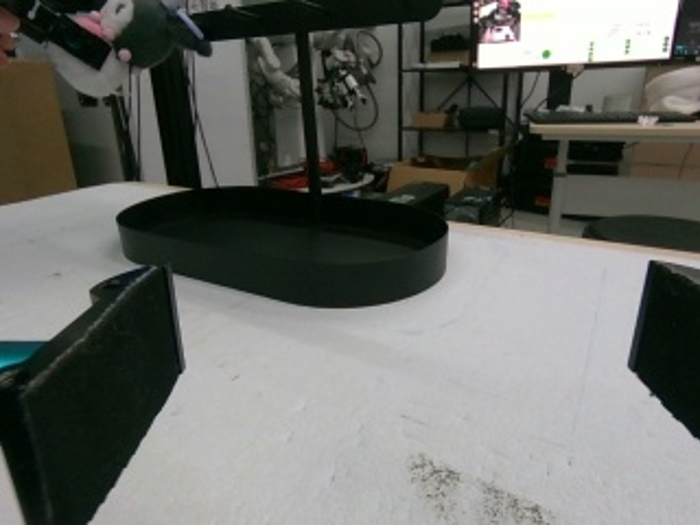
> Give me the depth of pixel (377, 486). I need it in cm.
16.7
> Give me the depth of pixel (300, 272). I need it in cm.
29.5
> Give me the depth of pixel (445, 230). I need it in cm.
35.2
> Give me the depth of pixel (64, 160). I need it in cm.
172.9
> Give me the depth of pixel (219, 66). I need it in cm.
179.6
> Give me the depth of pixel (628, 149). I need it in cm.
222.5
